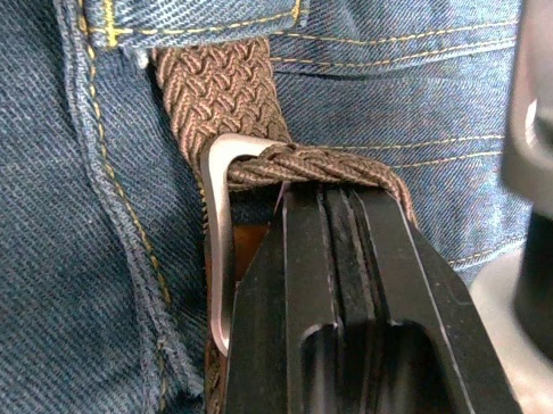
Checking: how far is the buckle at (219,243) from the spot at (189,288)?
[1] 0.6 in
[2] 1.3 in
1
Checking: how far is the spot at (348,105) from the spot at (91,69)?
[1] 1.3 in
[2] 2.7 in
2
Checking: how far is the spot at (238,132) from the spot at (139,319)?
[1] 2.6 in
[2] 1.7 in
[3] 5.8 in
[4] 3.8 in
2
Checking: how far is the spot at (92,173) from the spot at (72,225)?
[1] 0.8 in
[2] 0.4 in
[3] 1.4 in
2
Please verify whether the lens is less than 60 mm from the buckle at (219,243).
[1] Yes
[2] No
2
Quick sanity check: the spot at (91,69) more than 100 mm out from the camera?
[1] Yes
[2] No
2
